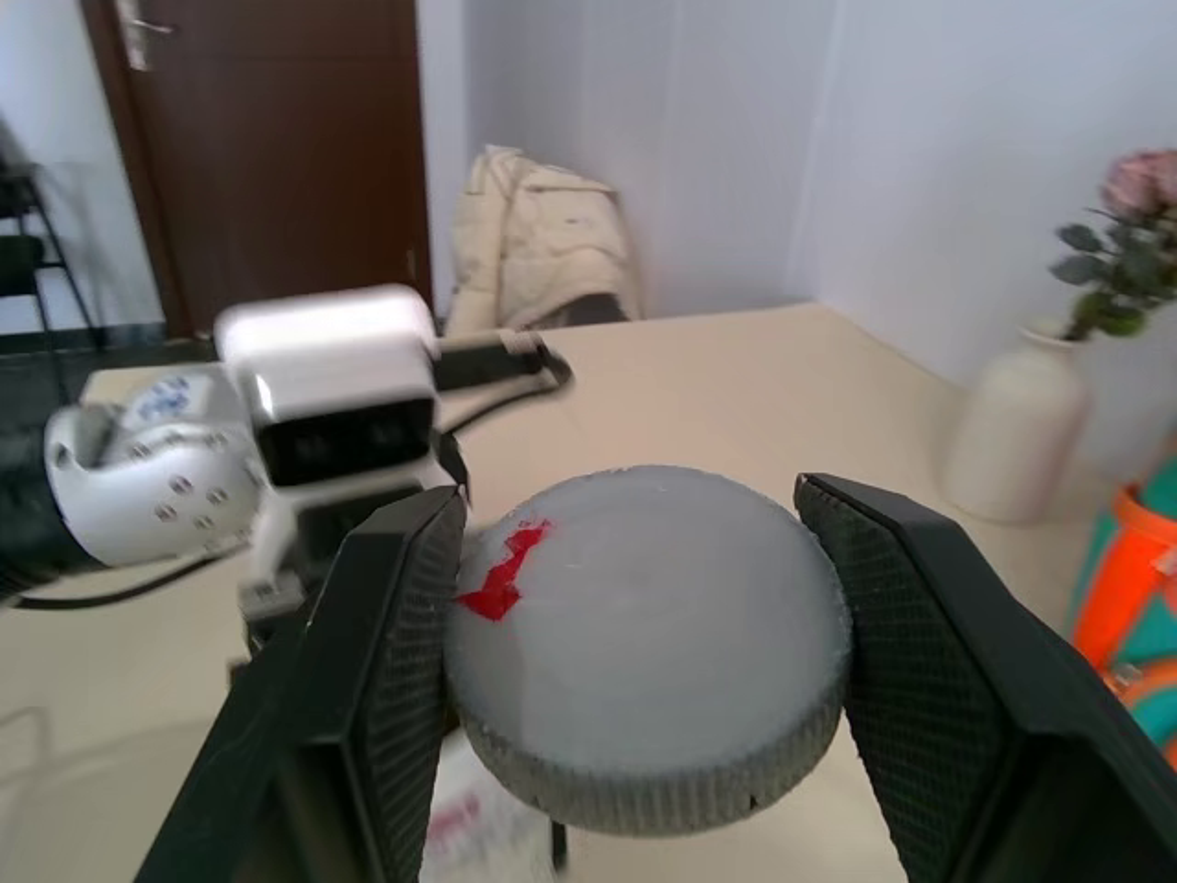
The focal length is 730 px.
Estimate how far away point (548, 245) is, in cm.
123.1
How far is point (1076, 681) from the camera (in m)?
0.060
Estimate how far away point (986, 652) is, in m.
0.062
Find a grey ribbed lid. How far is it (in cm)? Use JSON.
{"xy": [651, 694], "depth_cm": 7.8}
